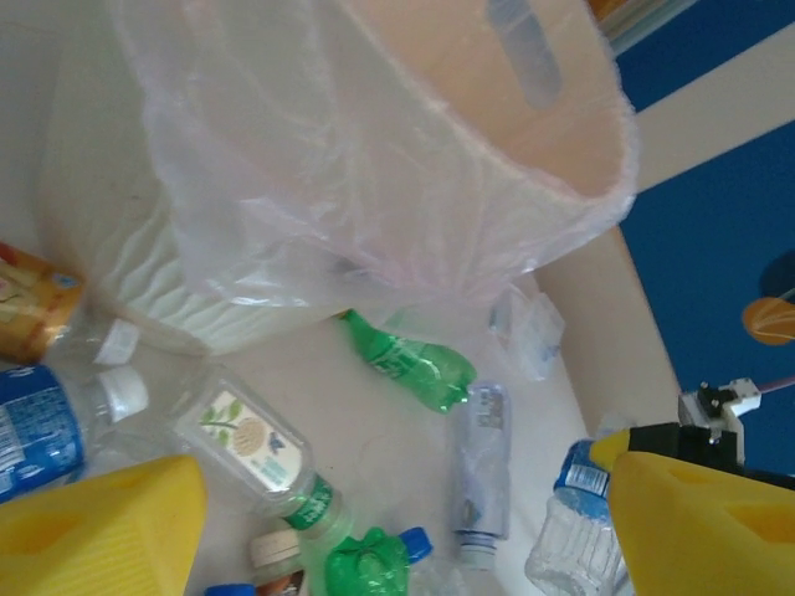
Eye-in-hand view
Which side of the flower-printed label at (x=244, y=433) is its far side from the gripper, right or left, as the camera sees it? left
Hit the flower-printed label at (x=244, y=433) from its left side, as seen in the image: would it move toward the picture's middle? yes
